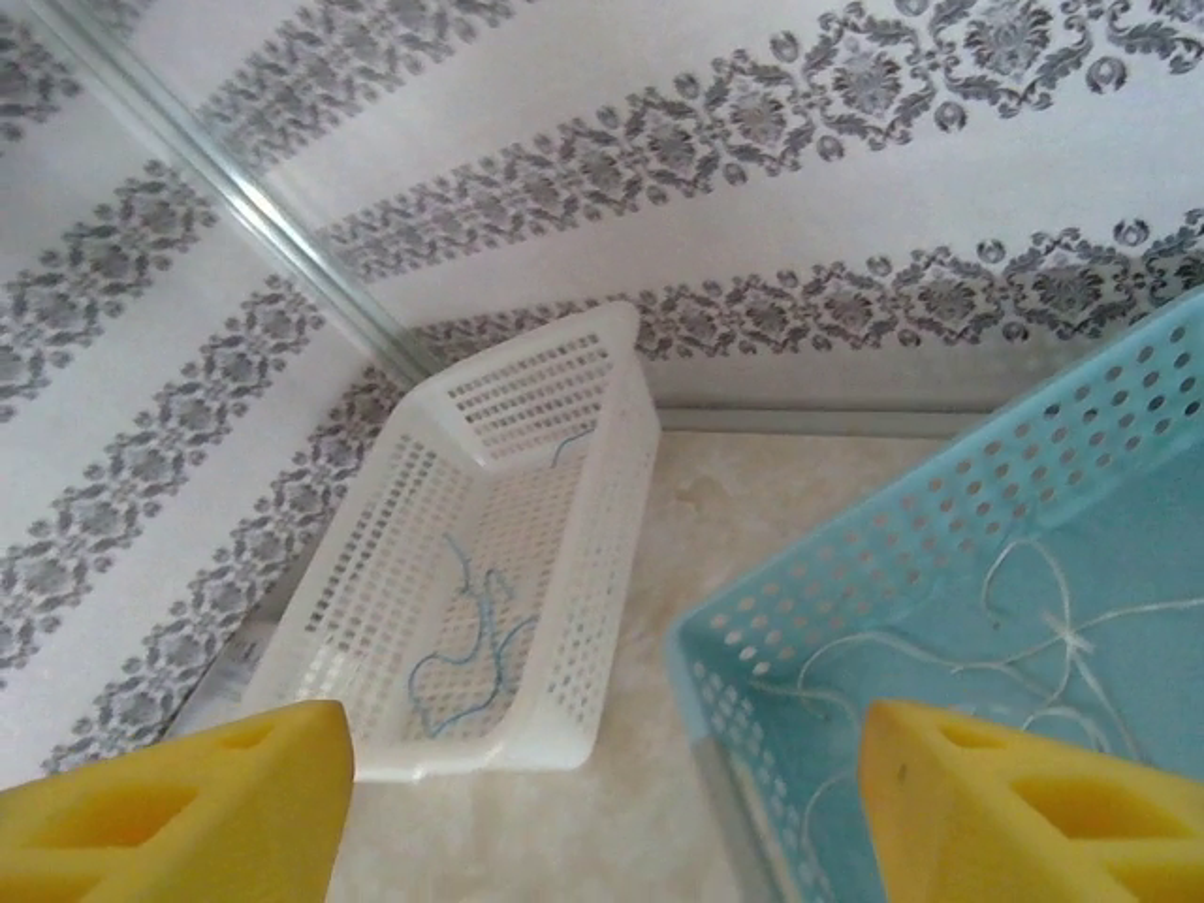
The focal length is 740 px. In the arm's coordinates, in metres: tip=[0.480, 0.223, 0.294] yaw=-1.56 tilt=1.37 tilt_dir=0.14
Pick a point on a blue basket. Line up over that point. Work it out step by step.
Blue basket: at (1084, 469)
Spot straight below the gripper: below the picture
Offset right in the picture ≈ 0.116 m
Offset up in the picture ≈ 0.217 m
Picture right, in the arm's axes = (cos(yaw), sin(yaw)) = (cos(-1.56), sin(-1.56)) = (0.011, -1.000)
Picture up, in the arm's axes = (-sin(yaw), cos(yaw)) = (1.000, 0.011)
Move = offset right * picture right + offset up * picture up = 0.116 * (0.011, -1.000) + 0.217 * (1.000, 0.011) = (0.218, -0.114) m
New position = tip + move = (0.480, 0.223) + (0.218, -0.114) = (0.698, 0.109) m
Distance to move = sqrt(0.218^2 + (-0.114)^2) = 0.246 m
Lined up before the move (within 0.02 m)? 0.246 >= 0.02, so no
